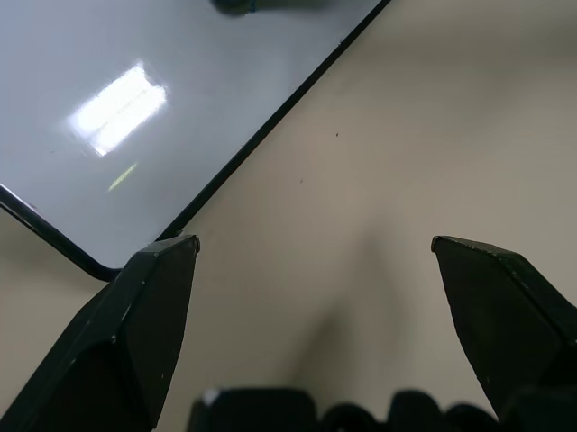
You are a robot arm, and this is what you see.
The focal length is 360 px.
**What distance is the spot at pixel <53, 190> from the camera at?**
12.3 cm.

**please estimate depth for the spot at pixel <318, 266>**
14.8 cm.

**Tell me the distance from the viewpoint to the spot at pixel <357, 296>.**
14.2 cm.

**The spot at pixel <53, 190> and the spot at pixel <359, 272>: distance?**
11.9 cm.

